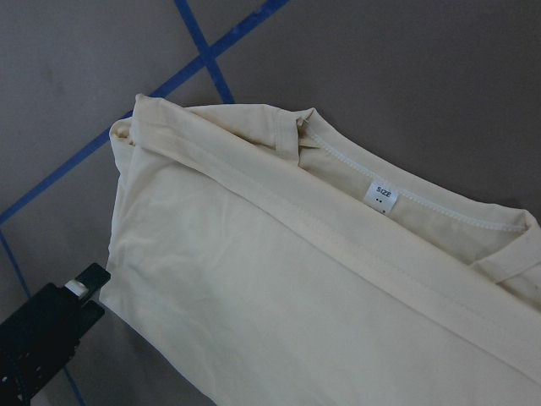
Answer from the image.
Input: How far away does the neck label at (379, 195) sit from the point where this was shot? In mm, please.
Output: I'd estimate 273 mm.
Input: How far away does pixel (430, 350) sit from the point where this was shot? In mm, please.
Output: I'd estimate 275 mm.
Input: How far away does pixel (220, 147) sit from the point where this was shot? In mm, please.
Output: I'd estimate 318 mm.
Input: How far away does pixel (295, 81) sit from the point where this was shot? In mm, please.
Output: I'd estimate 284 mm.
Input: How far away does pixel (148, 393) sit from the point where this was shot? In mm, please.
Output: I'd estimate 442 mm.
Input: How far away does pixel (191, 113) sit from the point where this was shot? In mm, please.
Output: I'd estimate 321 mm.
